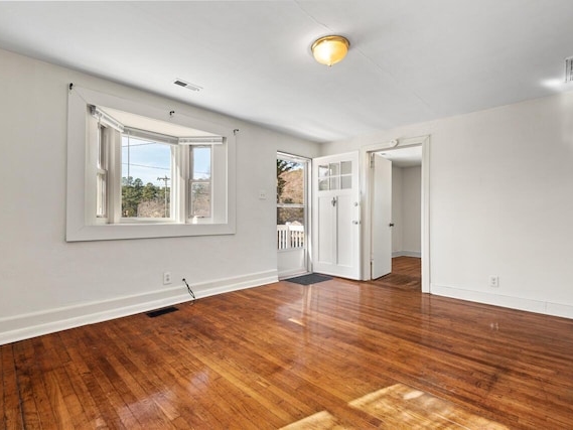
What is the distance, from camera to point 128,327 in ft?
8.51

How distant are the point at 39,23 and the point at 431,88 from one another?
11.3 ft

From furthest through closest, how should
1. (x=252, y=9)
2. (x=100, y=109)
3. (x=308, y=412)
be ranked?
(x=100, y=109) → (x=252, y=9) → (x=308, y=412)

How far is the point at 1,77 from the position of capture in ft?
7.42

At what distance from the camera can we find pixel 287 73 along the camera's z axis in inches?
106

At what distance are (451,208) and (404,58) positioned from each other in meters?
2.22

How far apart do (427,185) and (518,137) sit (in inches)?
42.6

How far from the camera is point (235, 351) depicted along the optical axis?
217 cm

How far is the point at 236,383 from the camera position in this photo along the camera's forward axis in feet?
5.78

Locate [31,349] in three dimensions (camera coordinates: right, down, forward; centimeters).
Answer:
(-197, 104, 213)

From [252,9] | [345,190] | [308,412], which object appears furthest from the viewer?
[345,190]

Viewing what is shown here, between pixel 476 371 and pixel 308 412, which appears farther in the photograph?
pixel 476 371

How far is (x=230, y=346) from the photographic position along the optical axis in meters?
2.25

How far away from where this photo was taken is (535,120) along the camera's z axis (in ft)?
10.8

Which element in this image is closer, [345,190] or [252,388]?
[252,388]

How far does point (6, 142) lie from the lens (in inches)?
89.5

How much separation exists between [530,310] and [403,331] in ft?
5.89

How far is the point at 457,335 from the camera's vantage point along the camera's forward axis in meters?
2.55

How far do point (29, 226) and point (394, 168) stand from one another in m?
7.56

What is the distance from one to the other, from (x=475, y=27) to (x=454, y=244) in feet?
8.58

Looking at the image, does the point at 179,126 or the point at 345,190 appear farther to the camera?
the point at 345,190

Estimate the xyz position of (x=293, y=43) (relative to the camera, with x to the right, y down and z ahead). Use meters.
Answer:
(0.05, -1.34, 2.22)

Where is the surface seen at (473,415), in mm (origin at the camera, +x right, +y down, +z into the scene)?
(973, 1044, 1516)
